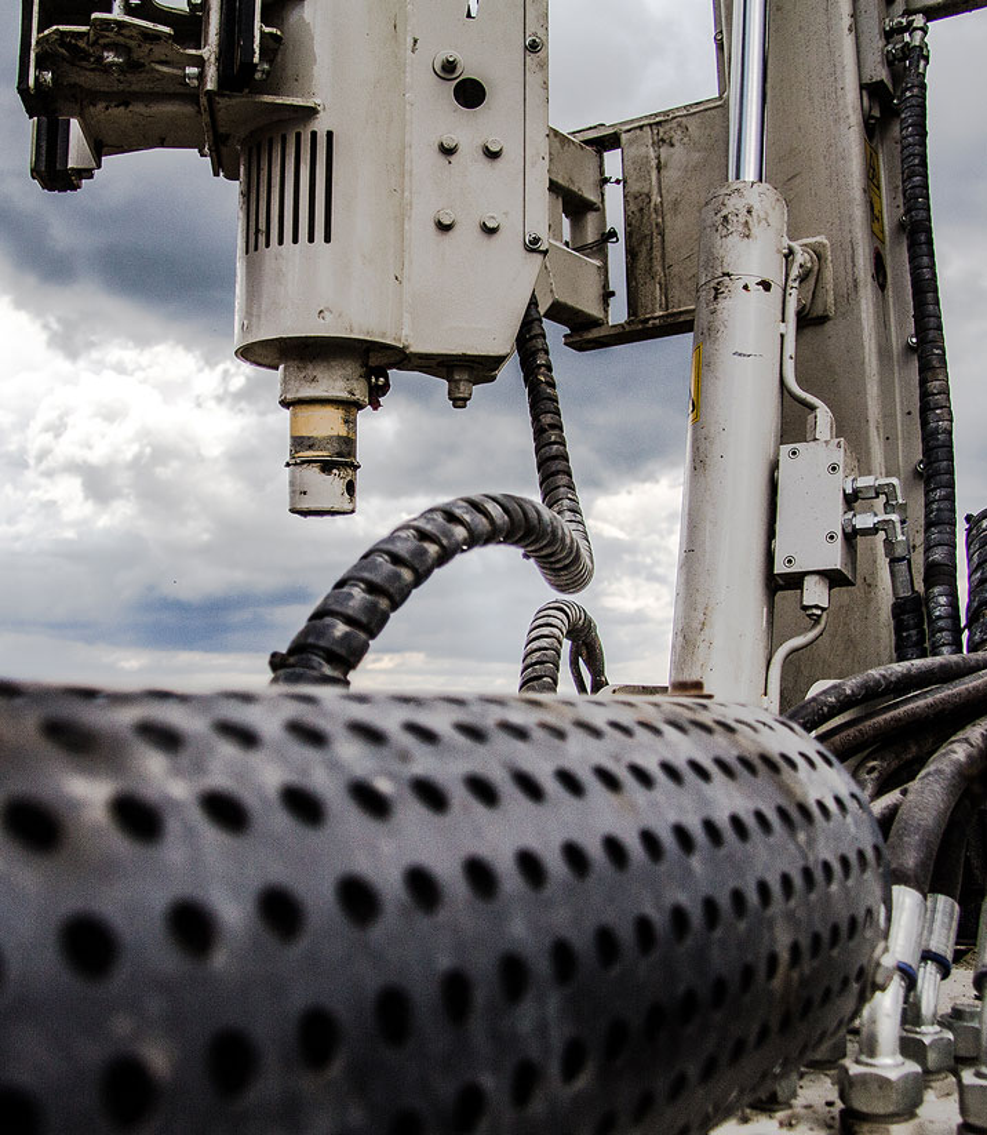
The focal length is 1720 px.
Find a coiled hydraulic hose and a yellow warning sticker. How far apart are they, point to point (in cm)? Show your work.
Coiled hydraulic hose: at (928, 370), depth ≈ 218.7 cm
Yellow warning sticker: at (874, 192), depth ≈ 227.1 cm
Offset across the image ≈ 24.9 cm
Depth offset = 227.1 - 218.7 = 8.4 cm
Straight-line distance = sqrt(offset across the image^2 + depth offset^2) = sqrt(24.9^2 + 8.4^2) = 26.3 cm
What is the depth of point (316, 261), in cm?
191.8
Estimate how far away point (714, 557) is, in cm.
195.9
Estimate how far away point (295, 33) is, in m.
1.939
